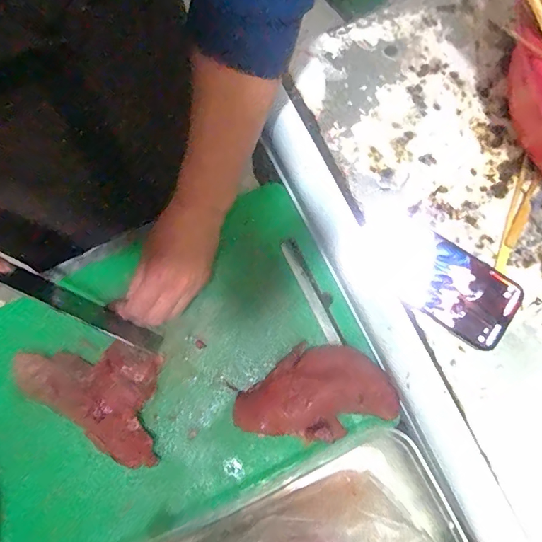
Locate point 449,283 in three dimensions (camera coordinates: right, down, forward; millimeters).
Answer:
(180, 12, 448)

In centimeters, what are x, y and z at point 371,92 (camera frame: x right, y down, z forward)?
(11.5, -20.6, 51.2)

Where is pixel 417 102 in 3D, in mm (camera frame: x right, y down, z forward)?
(168, -193, 508)

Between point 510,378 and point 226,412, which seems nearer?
point 510,378

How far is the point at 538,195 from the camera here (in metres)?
0.478

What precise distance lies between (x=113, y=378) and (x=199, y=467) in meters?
0.136

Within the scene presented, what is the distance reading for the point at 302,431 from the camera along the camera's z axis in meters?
0.467

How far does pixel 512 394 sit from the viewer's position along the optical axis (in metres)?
0.438

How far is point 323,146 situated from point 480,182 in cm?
17.5

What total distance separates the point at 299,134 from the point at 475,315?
268 millimetres

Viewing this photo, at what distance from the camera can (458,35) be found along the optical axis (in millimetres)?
528

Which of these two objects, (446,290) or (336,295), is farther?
(336,295)

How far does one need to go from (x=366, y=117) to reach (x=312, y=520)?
0.427 m

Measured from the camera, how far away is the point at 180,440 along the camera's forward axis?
1.635ft

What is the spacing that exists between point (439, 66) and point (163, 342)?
454 millimetres

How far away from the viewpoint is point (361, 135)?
498 mm

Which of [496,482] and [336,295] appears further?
[336,295]

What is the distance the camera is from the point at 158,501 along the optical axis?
0.483 m

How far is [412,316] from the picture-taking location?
44.8cm

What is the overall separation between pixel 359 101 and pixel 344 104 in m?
0.016

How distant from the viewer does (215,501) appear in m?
0.464
